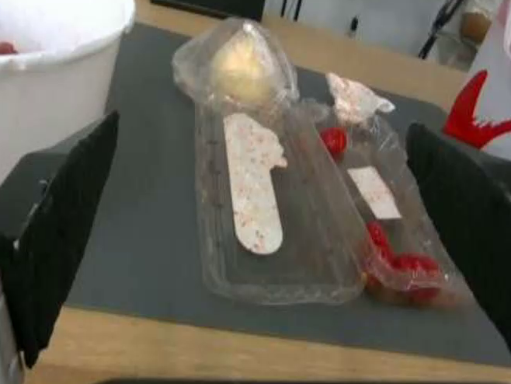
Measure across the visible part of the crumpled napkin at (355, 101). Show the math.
Actual size ~ 4.8 cm
Edges: (348, 123), (362, 84)
Apparent size = sqrt((362 - 348)**2 + (123 - 84)**2) = 41 px
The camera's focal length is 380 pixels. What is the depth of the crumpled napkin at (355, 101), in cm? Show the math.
Distance = focal length * actual size / apparent size = 380 * 4.8 / 41 = 44.5 cm
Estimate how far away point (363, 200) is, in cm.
33.7
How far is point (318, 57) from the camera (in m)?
0.650
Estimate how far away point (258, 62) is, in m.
0.395
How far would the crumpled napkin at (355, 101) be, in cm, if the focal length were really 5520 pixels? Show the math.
Distance = focal length * actual size / apparent size = 5520 * 4.8 / 41 = 646.2 cm
